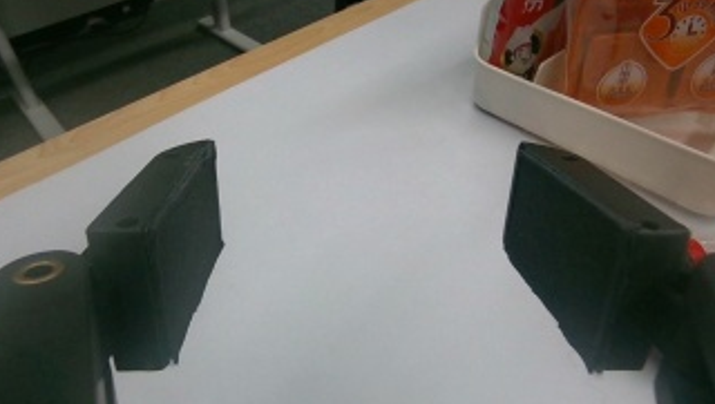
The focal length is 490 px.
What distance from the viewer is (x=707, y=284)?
0.07 m

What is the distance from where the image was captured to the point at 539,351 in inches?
10.95

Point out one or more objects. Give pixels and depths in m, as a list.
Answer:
- cream tray [644,148]: 0.344 m
- orange snack bag [675,21]: 0.341 m

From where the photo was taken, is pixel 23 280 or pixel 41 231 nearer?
pixel 23 280

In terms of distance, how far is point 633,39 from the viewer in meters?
0.35

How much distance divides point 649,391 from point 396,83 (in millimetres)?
324

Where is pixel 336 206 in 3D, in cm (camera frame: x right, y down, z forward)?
(-1.6, 0.3, 35.4)

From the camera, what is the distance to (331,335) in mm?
280

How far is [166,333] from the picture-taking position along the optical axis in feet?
0.25

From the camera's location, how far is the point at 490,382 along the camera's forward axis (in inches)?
10.40

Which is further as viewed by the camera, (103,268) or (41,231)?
(41,231)

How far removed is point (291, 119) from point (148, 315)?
36.6 cm

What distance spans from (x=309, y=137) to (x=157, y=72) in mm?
1556

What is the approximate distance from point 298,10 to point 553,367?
2.09m

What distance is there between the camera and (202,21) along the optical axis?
6.479ft

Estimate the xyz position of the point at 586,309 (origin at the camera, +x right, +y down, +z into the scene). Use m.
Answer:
(0.039, 0.018, 0.085)

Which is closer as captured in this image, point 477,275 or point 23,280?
point 23,280

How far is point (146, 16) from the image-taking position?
2057 millimetres
